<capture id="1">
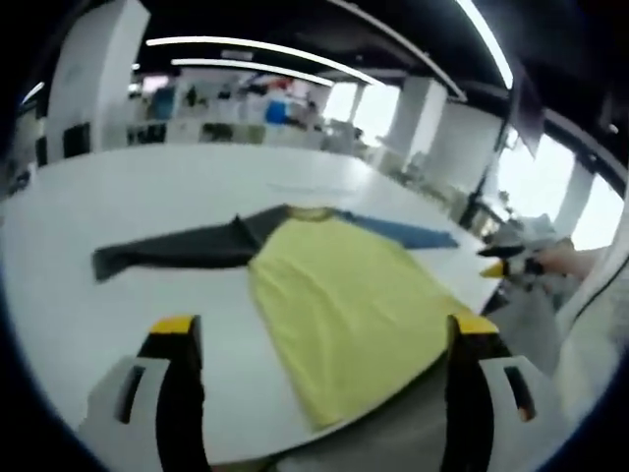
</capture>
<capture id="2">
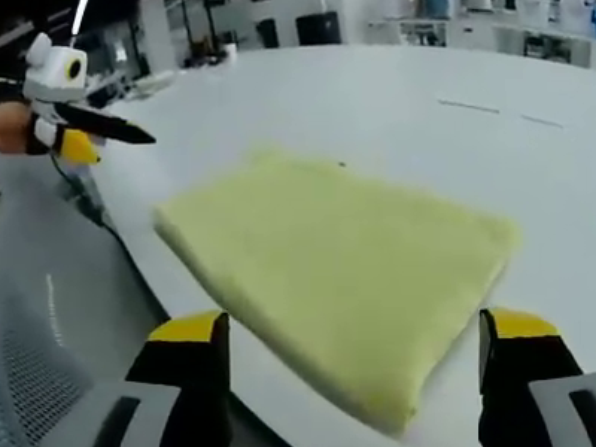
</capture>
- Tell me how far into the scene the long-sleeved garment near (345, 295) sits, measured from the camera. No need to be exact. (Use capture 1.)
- 0.32 metres
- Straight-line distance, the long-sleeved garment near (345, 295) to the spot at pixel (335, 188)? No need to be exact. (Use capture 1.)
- 0.50 metres
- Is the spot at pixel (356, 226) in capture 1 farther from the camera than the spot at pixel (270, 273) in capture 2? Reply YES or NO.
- YES
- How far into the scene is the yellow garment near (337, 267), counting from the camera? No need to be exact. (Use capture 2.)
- 0.28 metres
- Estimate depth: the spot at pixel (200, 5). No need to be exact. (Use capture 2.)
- 6.84 metres
